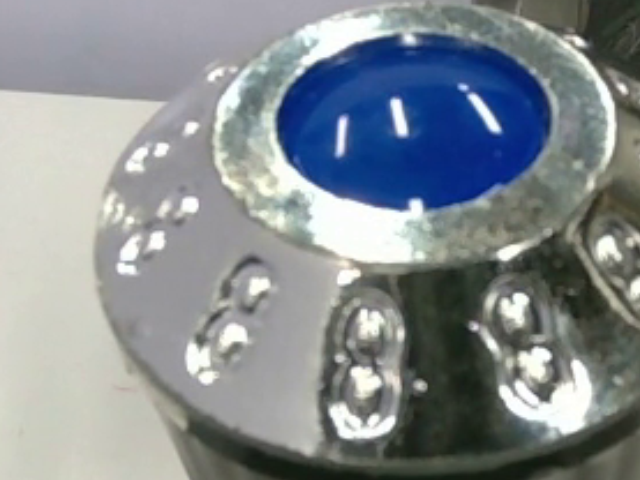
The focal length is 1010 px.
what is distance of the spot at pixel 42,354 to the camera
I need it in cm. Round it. around 68 centimetres
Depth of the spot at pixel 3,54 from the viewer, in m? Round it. around 0.90 metres
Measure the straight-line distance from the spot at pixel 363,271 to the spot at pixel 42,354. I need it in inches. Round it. around 26 inches
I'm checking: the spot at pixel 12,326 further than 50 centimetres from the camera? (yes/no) yes
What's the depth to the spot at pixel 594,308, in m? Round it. around 0.06 metres
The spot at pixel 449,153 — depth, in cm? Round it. around 6 centimetres
